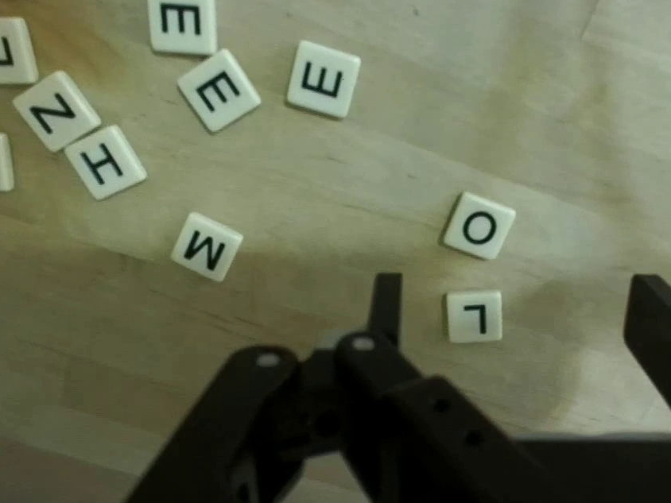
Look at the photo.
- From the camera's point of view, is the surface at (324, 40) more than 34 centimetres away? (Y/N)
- N
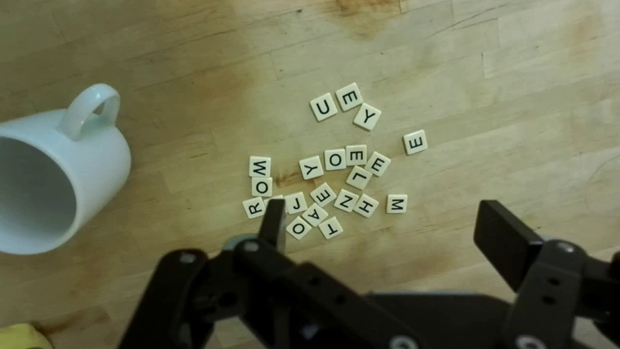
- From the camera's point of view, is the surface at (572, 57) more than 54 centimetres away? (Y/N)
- N
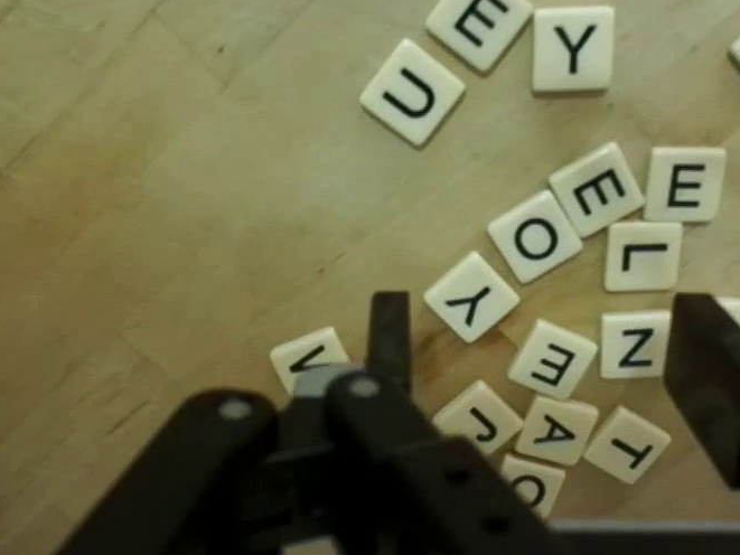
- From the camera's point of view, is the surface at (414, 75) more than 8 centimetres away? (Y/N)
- Y
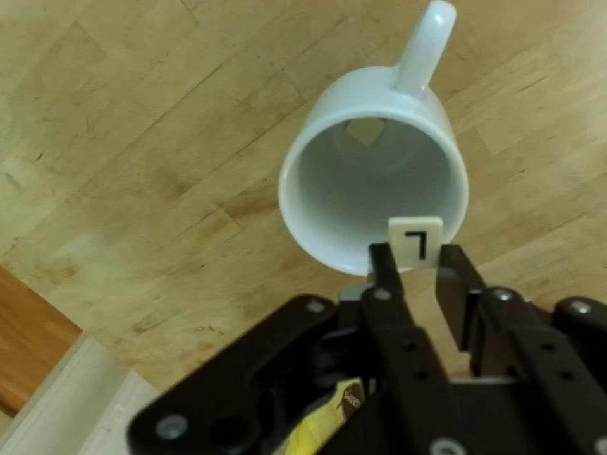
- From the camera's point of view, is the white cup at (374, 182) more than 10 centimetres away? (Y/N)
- Y
